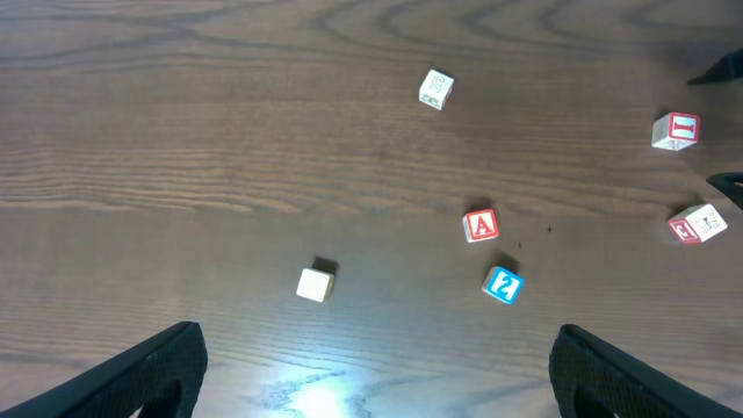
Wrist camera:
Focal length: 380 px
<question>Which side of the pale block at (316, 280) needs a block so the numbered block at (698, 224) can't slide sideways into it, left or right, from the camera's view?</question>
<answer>right</answer>
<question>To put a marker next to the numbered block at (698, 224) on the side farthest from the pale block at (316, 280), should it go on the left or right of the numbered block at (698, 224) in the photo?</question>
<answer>right</answer>
